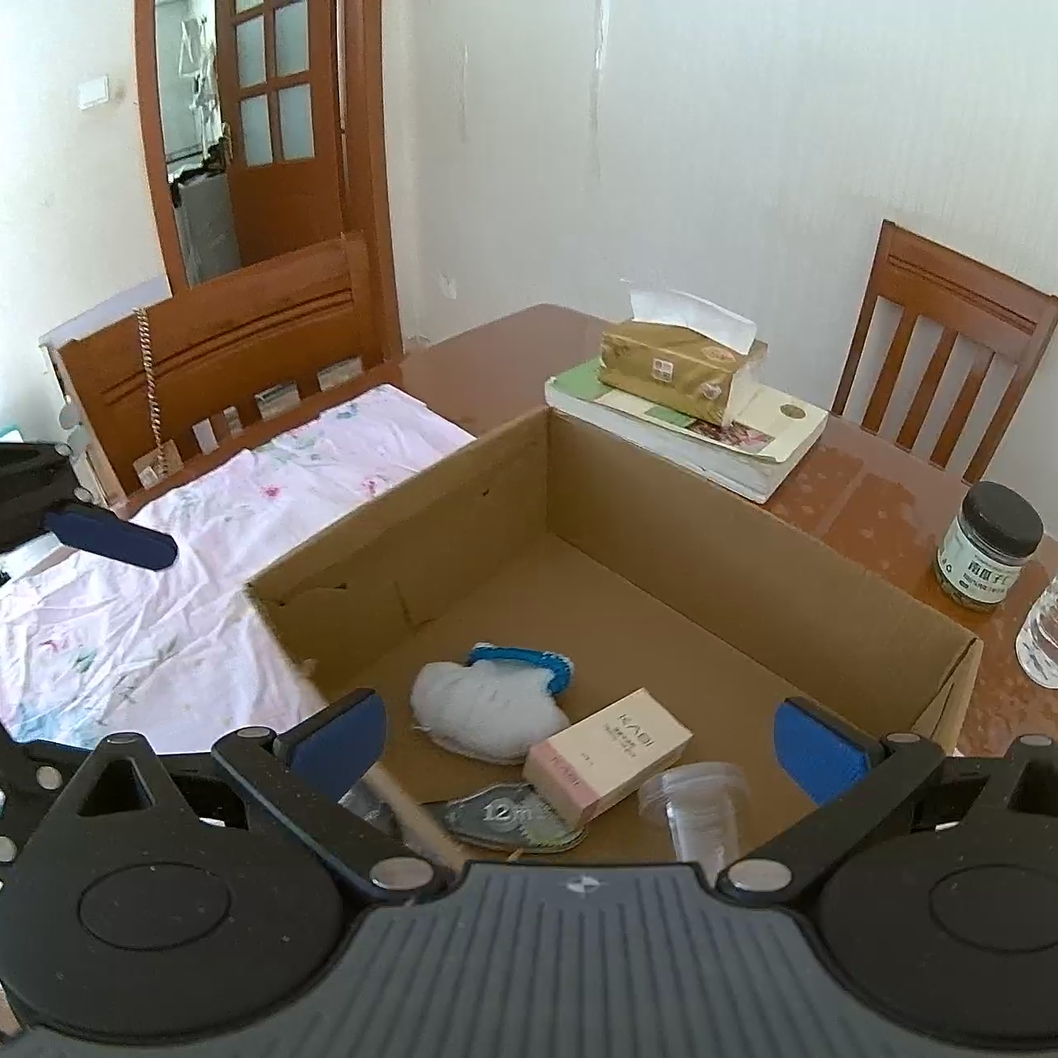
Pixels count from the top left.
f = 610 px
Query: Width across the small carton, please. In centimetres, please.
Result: Approx. 4.4 centimeters.
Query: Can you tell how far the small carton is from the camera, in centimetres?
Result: Approx. 28.2 centimeters.
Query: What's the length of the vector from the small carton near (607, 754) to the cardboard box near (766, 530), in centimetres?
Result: Approx. 13.9 centimeters.
